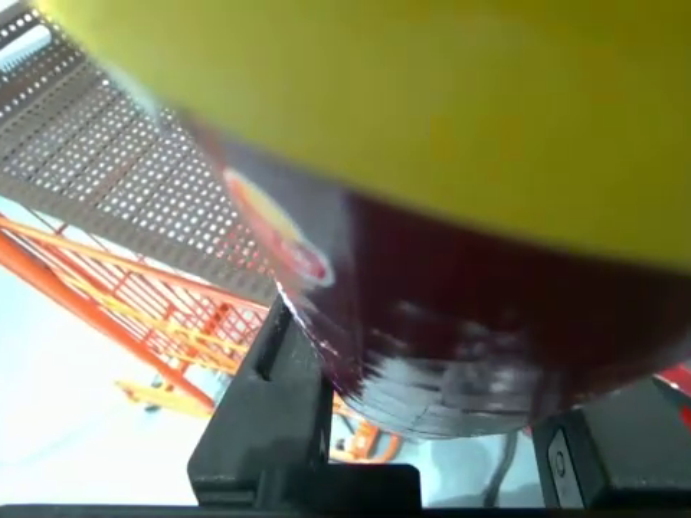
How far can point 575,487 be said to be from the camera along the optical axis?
0.07 m

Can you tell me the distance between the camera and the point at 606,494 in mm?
63

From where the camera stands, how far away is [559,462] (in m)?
0.08

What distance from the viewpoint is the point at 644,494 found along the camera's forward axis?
6.2 centimetres

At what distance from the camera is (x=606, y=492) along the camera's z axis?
0.208 feet
